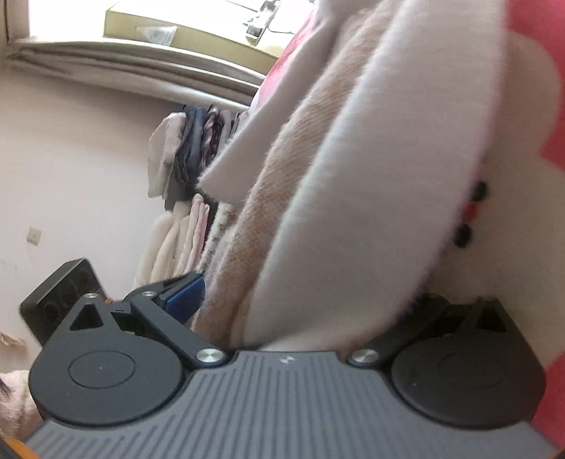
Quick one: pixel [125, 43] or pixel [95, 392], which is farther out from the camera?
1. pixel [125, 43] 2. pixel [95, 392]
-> 1
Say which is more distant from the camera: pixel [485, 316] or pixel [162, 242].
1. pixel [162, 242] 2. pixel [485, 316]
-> 1
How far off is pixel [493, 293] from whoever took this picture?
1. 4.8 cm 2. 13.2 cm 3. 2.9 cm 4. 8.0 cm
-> 4
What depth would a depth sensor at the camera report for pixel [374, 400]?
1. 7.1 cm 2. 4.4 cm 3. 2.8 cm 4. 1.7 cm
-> 2
